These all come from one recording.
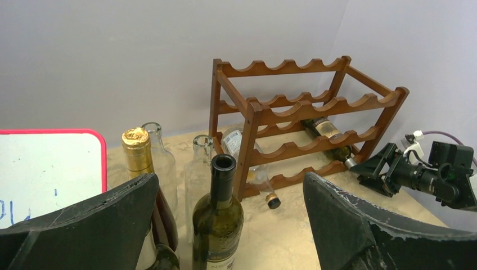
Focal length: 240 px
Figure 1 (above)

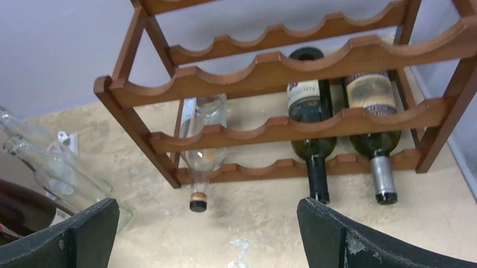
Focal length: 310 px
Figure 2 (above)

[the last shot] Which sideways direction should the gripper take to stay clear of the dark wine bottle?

Left

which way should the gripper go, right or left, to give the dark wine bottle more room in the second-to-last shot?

Right

